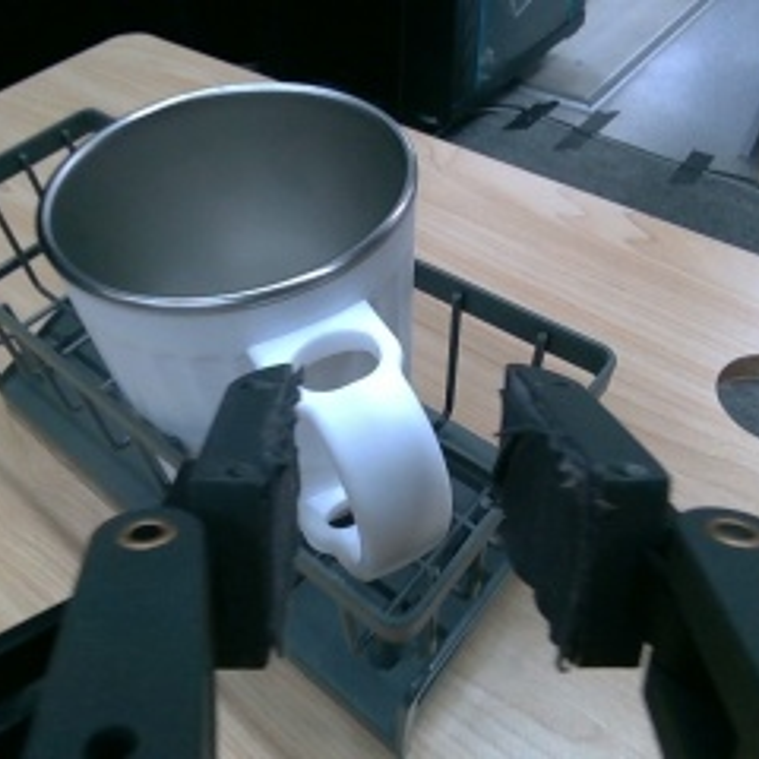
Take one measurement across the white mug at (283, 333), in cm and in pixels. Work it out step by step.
True size ≈ 6.9 cm
Edges: (104, 353), (409, 320)
Apparent size = √((409 − 104)² + (353 − 320)²) = 307 px
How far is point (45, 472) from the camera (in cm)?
28.8
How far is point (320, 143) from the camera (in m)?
0.179
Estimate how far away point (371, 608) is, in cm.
13.9
